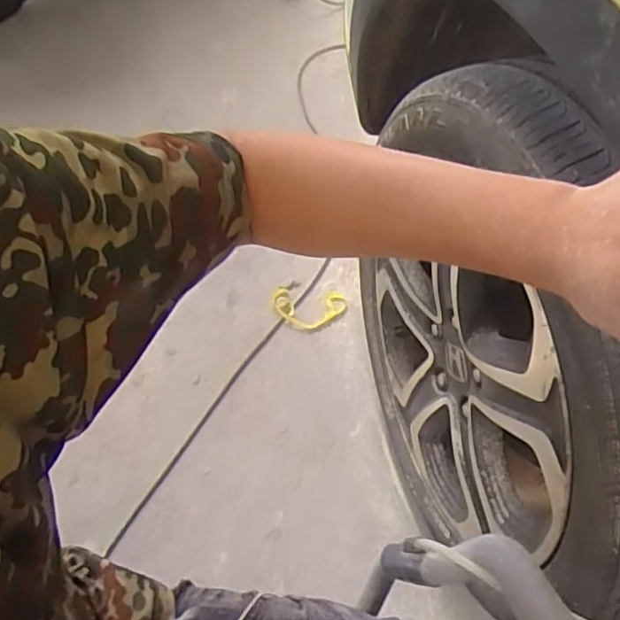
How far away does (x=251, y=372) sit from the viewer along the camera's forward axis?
1.063m

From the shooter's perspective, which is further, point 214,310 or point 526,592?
point 214,310

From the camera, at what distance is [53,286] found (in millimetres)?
299

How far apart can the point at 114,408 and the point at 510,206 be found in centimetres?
85.3

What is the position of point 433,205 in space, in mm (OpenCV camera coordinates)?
(72, -61, 356)

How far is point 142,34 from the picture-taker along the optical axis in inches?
68.00

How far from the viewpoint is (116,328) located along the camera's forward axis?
1.233 feet

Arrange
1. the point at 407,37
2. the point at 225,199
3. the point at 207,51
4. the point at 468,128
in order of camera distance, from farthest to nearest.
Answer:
the point at 207,51 > the point at 407,37 > the point at 468,128 > the point at 225,199

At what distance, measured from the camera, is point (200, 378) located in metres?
1.051

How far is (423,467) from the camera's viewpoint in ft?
2.821

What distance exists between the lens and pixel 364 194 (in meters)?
0.380

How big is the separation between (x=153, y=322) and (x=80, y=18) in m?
1.685

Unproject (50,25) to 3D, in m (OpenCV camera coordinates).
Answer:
(-0.756, -0.828, 1.774)

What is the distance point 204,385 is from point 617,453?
72.9 centimetres

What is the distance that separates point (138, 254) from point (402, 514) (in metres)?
0.712

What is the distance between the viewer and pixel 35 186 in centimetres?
28.6

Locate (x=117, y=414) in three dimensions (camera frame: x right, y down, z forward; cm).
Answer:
(-32.4, 17.5, 102.5)

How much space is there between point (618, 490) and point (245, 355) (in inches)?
28.29

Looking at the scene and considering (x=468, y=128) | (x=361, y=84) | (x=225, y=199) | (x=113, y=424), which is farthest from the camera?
(x=113, y=424)

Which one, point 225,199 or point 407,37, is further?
point 407,37

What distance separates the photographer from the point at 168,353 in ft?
3.552

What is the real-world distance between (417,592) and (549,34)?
0.738m

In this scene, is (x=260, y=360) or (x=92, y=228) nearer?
(x=92, y=228)
